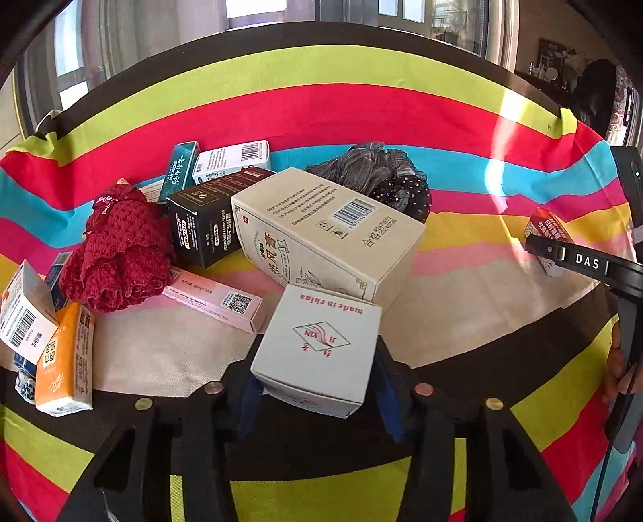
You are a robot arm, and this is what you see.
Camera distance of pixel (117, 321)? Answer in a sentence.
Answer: Pixel (117, 321) appears at a camera distance of 5.2 inches.
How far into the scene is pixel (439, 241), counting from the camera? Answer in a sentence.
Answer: Pixel (439, 241) has a depth from the camera of 7.1 inches.
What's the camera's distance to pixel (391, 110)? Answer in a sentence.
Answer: Pixel (391, 110) is at a depth of 8.0 inches.
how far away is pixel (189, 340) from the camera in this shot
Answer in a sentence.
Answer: The distance from the camera to pixel (189, 340) is 5.0 inches.
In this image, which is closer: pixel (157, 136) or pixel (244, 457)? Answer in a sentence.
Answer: Of pixel (157, 136) and pixel (244, 457), the shallower in depth is pixel (244, 457).
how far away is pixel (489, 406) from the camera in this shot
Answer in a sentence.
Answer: From the viewpoint of this photo, pixel (489, 406) is 2.4 inches away.
